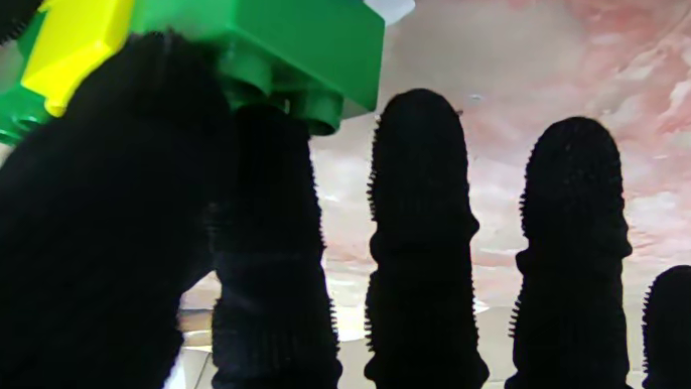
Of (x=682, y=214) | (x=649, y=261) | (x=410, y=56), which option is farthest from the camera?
(x=649, y=261)

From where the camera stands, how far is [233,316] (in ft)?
0.38

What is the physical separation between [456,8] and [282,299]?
3.15 inches

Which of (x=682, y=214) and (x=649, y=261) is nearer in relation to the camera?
(x=682, y=214)

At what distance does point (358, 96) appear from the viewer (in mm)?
105

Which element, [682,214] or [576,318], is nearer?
[576,318]

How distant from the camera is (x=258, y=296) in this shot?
11.4 cm

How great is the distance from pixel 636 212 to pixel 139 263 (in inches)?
8.92

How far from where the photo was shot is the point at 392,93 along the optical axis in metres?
0.17

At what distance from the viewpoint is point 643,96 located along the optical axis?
15.4 centimetres

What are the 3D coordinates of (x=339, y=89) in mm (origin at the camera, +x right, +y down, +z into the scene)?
(-1, -19, 101)

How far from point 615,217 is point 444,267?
0.122 feet

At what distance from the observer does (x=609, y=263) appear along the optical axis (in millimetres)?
107

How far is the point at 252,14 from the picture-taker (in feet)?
0.29

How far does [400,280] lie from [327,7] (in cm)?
5.6

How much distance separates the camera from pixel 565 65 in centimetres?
14.6

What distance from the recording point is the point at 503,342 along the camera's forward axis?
1.441 ft

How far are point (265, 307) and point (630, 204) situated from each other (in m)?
0.18

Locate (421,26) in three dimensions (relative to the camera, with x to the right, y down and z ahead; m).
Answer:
(0.020, -0.043, 0.143)

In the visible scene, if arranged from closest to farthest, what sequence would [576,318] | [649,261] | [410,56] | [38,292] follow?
1. [38,292]
2. [576,318]
3. [410,56]
4. [649,261]

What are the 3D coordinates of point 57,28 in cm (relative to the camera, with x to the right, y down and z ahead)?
(-5.7, -3.3, 11.9)

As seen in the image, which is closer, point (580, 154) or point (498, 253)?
point (580, 154)

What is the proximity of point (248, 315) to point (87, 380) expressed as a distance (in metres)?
0.06
